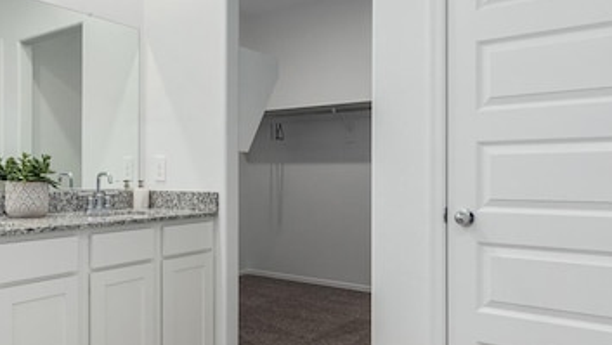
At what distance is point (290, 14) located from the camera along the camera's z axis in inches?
201

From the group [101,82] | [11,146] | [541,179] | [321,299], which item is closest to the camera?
[541,179]

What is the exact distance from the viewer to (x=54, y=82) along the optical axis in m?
2.58

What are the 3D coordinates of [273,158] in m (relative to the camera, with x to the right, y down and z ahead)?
(-0.36, -0.14, 5.64)

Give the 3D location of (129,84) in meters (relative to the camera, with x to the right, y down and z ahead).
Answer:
(-0.99, -0.49, 2.93)

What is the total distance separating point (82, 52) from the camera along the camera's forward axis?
8.79ft

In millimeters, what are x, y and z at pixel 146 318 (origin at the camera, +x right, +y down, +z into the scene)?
(-713, 649, 2328)

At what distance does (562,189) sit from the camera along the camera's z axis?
189 centimetres

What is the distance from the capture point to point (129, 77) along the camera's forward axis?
2.93 meters

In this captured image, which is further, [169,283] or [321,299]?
[321,299]

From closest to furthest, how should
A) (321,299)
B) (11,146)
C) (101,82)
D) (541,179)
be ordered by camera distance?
(541,179), (11,146), (101,82), (321,299)

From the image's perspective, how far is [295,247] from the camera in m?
5.53

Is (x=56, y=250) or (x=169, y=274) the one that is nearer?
(x=56, y=250)

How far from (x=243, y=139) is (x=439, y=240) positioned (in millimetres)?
1270

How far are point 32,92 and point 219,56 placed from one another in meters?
0.92

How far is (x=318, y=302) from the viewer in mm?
4609

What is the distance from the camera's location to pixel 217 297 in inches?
108

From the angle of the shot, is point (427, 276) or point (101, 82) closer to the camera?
point (427, 276)

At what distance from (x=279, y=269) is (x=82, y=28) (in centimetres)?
356

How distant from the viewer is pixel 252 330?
12.3ft

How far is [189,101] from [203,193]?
1.62 ft

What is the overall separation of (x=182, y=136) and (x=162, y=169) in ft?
0.76

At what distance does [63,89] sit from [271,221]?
3317 mm
